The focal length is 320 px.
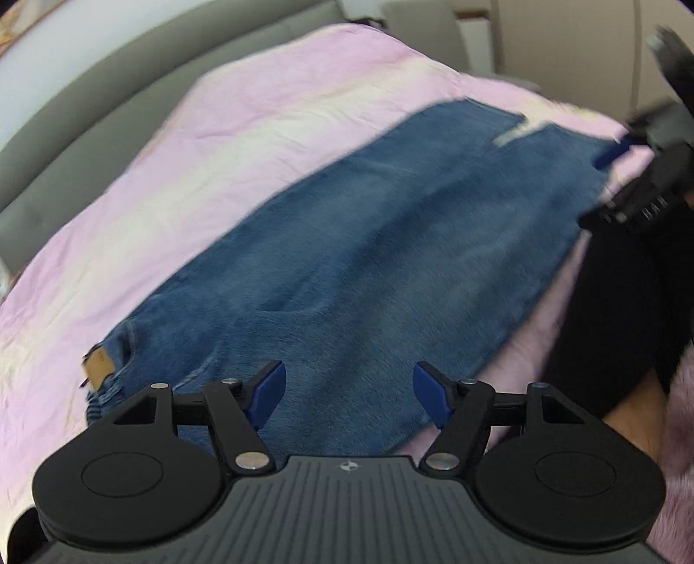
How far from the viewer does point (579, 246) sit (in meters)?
0.38

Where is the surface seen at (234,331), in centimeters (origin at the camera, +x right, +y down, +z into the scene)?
(-12.7, 3.8, 33.7)

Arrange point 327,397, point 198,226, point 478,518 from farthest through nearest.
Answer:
point 198,226, point 327,397, point 478,518

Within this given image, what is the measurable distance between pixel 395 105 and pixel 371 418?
28.78 inches

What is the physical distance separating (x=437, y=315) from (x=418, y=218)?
0.509ft

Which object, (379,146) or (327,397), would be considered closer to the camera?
(327,397)

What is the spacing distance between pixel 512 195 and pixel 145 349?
59.4 centimetres

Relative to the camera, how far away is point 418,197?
0.46m

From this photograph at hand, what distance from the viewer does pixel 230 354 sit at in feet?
1.06

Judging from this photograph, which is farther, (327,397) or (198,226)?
(198,226)

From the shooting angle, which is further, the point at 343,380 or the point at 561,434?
the point at 343,380

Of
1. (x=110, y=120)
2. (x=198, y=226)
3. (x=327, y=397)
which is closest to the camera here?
(x=327, y=397)

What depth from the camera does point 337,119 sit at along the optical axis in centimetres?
72.7

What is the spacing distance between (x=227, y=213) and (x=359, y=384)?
1.384 feet

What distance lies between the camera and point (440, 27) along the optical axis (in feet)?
3.71

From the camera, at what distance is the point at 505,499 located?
0.05m

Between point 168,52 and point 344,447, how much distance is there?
1.44 metres

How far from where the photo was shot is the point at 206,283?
447mm

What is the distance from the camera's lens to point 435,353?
0.33m

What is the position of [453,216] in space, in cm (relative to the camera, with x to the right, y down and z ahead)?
(14.3, -11.4, 44.8)

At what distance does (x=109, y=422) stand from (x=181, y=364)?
35.0cm

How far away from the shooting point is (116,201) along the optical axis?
0.76 meters

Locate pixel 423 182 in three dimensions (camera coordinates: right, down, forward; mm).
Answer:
(117, -189, 516)
